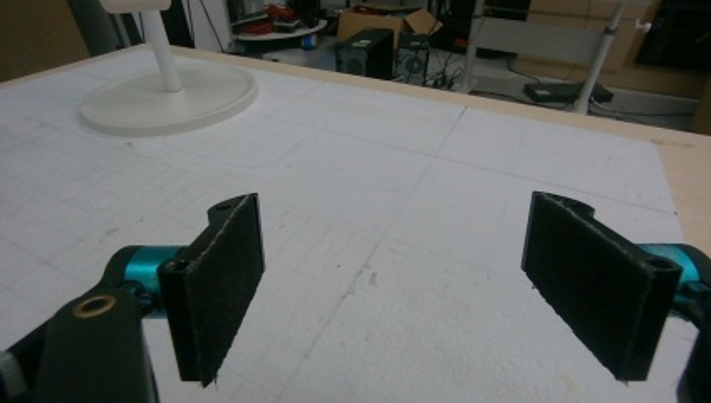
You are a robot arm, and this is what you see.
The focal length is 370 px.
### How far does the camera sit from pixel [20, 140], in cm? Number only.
38.6

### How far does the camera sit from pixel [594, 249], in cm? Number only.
7.6

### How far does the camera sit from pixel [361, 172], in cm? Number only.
33.2

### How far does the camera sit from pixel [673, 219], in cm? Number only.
27.9

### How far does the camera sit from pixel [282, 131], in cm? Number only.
39.7

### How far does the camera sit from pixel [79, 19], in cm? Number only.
212.1

